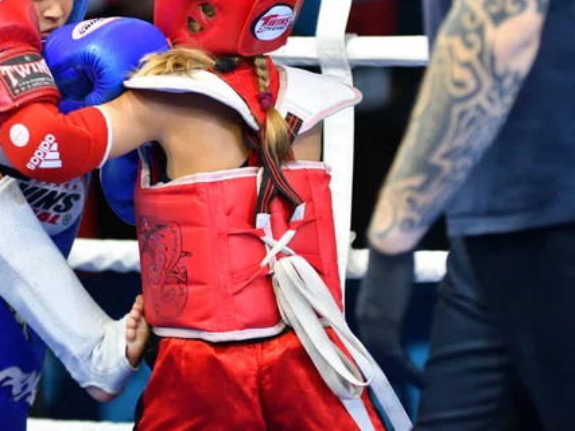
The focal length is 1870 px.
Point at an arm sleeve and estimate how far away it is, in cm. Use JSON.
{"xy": [55, 142], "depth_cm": 270.1}
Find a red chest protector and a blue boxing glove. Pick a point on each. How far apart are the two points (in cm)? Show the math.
Red chest protector: pixel (226, 222), depth ≈ 277.0 cm
Blue boxing glove: pixel (98, 57), depth ≈ 276.6 cm
Offset across the image ≈ 31.0 cm
Depth offset = 277.0 - 276.6 = 0.4 cm
Straight-line distance = √(offset across the image² + depth offset²) = √(31.0² + 0.4²) = 31.0 cm
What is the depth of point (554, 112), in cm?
230.3
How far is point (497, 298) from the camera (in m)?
2.305
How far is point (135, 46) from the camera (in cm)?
278.6
